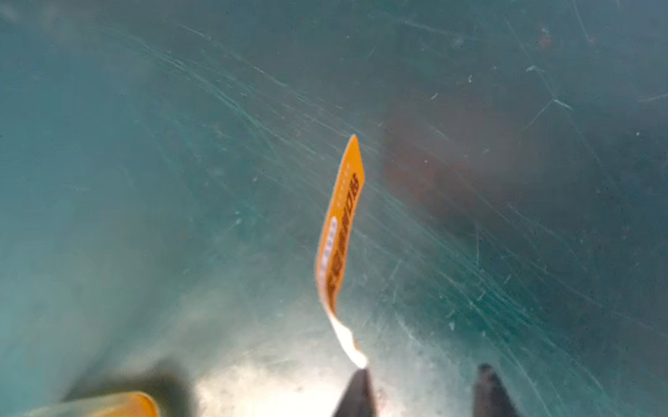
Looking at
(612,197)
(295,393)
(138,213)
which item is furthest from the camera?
(138,213)

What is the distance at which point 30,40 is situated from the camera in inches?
7.95

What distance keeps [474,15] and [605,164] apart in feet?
0.241

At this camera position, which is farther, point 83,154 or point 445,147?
point 83,154

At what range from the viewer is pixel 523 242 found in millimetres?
142

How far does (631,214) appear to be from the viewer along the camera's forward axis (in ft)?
0.434

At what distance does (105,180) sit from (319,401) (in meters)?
0.119

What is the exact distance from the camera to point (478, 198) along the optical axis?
14.7cm

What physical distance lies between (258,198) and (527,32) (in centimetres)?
12.1

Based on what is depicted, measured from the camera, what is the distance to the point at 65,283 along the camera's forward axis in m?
0.191

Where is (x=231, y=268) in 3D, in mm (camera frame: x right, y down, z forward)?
(-37, 20, 173)

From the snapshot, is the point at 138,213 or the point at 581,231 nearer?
the point at 581,231

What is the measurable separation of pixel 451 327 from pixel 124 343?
0.416ft

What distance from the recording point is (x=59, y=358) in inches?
7.51

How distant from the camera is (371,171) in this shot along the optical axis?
0.159 meters

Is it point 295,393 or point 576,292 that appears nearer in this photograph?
point 576,292

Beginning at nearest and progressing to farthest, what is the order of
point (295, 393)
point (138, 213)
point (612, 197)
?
point (612, 197) < point (295, 393) < point (138, 213)

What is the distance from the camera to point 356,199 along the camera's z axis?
15.8cm

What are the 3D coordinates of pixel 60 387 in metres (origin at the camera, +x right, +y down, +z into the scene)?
(-0.102, 0.063, 0.190)

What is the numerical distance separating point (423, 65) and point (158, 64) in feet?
0.364

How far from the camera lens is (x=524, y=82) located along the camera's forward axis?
14.3 cm

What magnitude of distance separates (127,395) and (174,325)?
0.094 ft

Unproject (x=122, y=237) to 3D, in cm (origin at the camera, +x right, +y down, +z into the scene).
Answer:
(-8.1, 0.9, 18.6)
